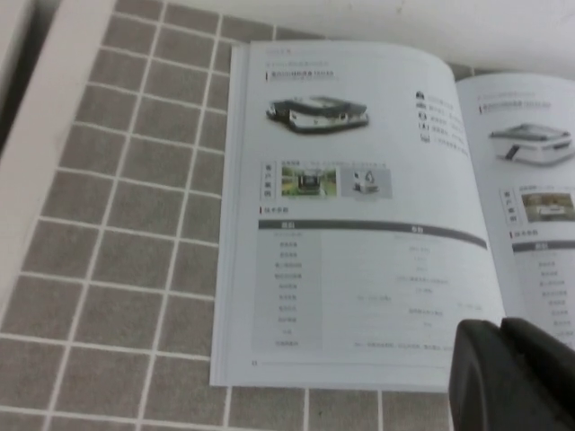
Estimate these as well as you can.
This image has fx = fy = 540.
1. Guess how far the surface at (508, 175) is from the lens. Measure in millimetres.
462 millimetres.
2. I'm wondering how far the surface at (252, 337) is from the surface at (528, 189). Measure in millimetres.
267 millimetres.
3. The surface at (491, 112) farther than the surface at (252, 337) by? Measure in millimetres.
144 millimetres.
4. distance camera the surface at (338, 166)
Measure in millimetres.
415 millimetres.
